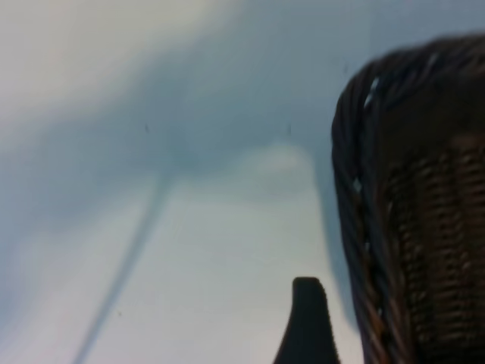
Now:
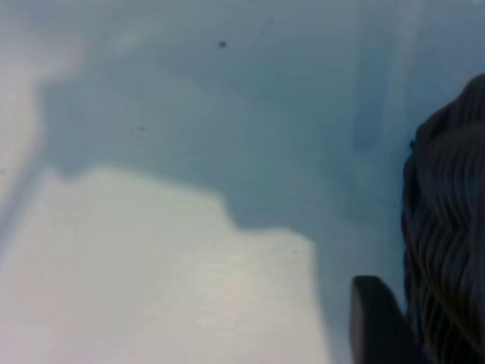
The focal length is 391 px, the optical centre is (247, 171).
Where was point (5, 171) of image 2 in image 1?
[179, 191]
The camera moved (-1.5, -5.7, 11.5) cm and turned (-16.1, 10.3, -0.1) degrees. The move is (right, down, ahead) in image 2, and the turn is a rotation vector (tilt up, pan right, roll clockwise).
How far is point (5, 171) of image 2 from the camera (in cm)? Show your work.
Same point in image 1: (179, 191)
Lens distortion: small
Corrected for the turn = (179, 191) rotated by (16.1, -10.3, 0.1) degrees = (100, 77)
Parallax in x = 100 - 5 = 95 px
Pixels from centre = 100 - 247 = -147 px
Depth = (focal length * move right - pixels from centre * move ahead) / parallax = (391 * (-1.5) - (-147) * 11.5) / 95 = (-586.5 - (-1690.5)) / 95 = 1104 / 95 = 11.6 cm
